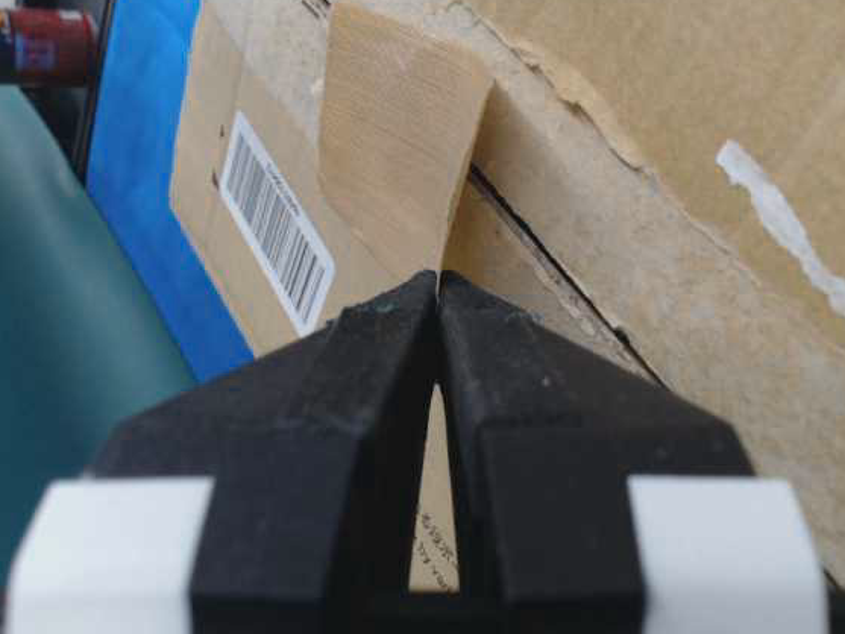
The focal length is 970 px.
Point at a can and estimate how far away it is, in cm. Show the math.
Position in the image: (20, 46)
Opposite edges: (28, 85), (30, 9)
Size in pixels = sqrt((30 - 28)^2 + (85 - 9)^2) = 76 px
True size ≈ 5.2 cm
Distance from the camera = focal length * true size / size in pixels = 970 * 5.2 / 76 = 66.4 cm
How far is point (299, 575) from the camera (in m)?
0.061
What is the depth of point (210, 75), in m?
0.278
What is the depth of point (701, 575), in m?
0.063
